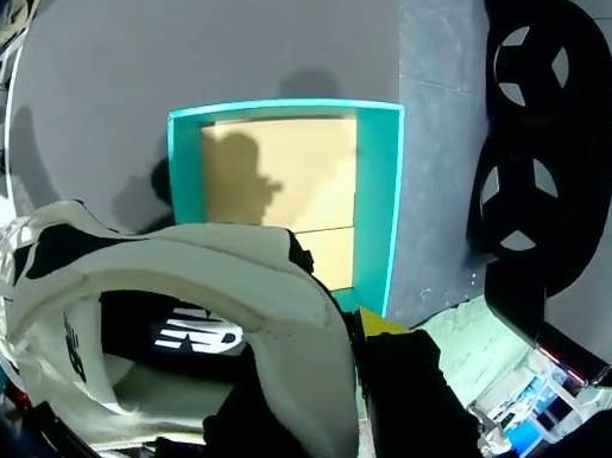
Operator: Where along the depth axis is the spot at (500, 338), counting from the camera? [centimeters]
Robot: roughly 238.0 cm
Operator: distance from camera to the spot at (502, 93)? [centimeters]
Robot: roughly 111.2 cm
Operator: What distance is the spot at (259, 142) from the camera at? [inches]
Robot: roughly 15.8 in
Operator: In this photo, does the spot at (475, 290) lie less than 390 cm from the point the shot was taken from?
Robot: yes
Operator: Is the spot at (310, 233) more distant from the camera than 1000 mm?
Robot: no
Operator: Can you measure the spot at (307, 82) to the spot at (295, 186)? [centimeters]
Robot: roughly 18.6 cm
